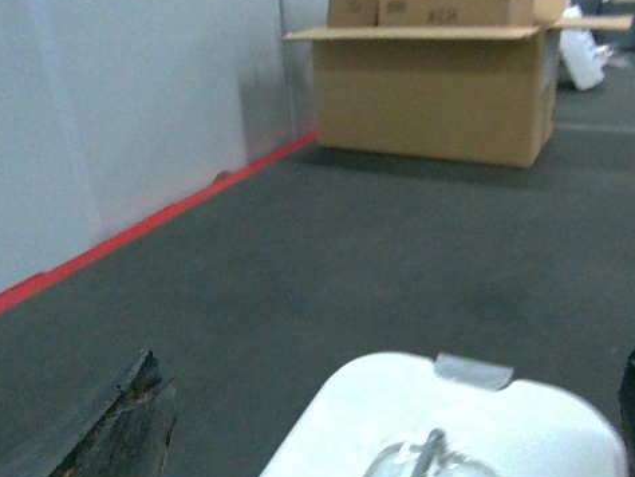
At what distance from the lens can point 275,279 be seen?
0.683m

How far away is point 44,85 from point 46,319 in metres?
0.329

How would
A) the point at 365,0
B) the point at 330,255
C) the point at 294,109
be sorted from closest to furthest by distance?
the point at 330,255
the point at 365,0
the point at 294,109

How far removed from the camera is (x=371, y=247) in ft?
2.451

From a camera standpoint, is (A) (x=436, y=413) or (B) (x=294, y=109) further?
(B) (x=294, y=109)

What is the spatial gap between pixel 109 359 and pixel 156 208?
0.434m

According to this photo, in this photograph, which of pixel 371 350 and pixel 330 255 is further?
pixel 330 255

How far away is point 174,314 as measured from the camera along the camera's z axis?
625 mm

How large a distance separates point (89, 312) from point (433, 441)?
45.6cm

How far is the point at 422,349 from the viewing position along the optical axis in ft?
1.730

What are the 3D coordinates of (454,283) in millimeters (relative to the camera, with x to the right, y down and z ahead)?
(164, 54, 638)

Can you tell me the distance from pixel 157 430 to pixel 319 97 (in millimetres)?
1123

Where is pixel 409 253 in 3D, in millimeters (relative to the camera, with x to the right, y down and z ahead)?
(123, 21, 720)

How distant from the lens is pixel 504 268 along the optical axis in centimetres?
66.4

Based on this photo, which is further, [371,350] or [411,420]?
[371,350]

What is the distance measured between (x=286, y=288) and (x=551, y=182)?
1.805 feet

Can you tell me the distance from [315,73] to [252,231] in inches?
18.55

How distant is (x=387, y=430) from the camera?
412mm

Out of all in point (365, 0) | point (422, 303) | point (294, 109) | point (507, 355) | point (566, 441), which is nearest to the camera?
point (566, 441)

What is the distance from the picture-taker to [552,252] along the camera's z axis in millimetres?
693

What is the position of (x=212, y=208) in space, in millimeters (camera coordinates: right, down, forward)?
(-179, -50, 930)

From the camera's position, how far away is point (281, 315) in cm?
60.4

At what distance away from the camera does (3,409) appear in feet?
1.643
